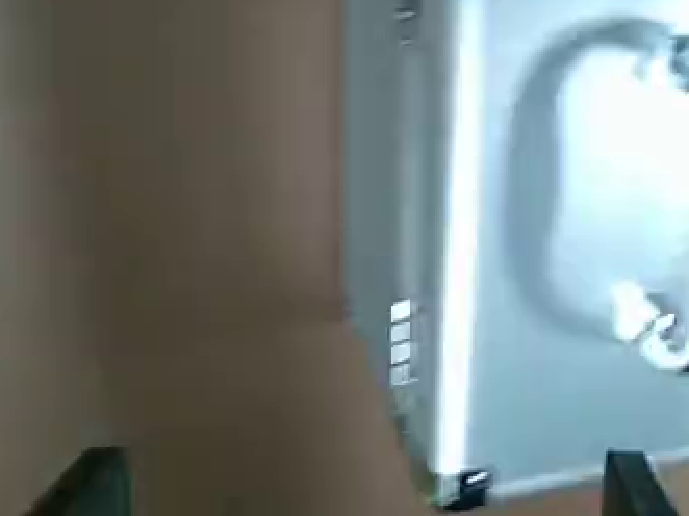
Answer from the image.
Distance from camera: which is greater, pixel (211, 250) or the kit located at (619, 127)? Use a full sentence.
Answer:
Depth comparison of pixel (211, 250) and the kit located at (619, 127): the farther is pixel (211, 250).
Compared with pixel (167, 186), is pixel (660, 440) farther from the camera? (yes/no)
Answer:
no
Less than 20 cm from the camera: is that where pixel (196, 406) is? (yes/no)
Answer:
no
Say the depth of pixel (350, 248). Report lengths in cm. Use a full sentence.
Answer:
The distance between the camera and pixel (350, 248) comes out to 41.6 cm.
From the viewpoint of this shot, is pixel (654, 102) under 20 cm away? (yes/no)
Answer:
no
